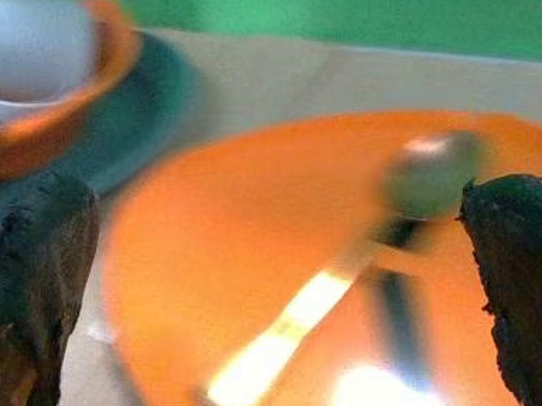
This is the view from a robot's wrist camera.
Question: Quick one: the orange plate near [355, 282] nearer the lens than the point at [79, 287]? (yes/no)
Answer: no

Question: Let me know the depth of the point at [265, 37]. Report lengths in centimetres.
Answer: 44.1 cm

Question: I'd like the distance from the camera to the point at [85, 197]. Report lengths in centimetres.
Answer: 9.2 cm

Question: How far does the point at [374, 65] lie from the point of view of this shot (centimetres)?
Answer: 38.9 cm

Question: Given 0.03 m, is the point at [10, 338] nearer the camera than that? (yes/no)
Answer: no

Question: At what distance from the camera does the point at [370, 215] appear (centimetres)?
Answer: 27.0 cm

